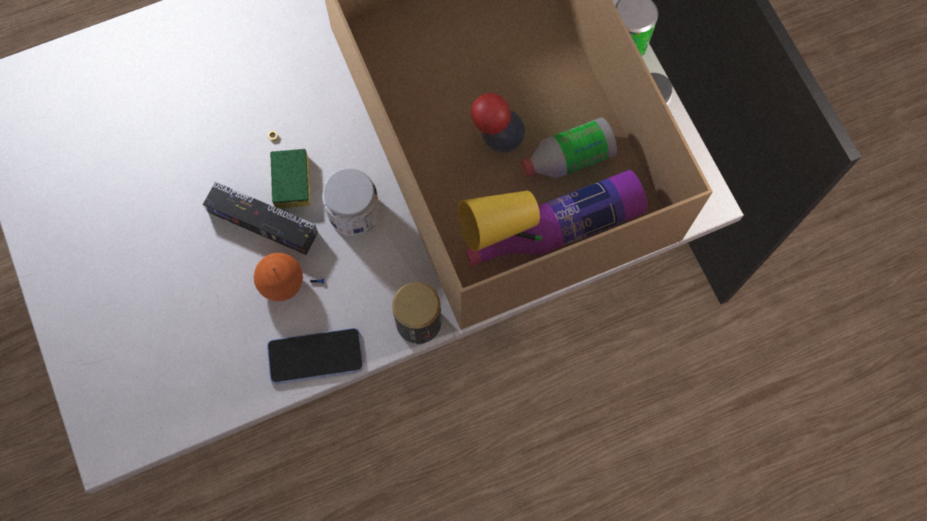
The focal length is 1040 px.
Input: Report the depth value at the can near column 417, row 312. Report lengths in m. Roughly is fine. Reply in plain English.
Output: The can near column 417, row 312 appears at a camera distance of 1.6 m.
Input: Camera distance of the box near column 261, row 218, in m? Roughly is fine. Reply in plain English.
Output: From the viewpoint of this photo, the box near column 261, row 218 is 1.7 m away.
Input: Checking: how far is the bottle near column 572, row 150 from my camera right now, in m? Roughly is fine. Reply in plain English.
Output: From where the picture was taken, the bottle near column 572, row 150 is about 1.7 m away.
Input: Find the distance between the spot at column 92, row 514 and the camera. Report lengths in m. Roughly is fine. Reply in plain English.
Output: The range from the camera to the spot at column 92, row 514 is 2.3 m.
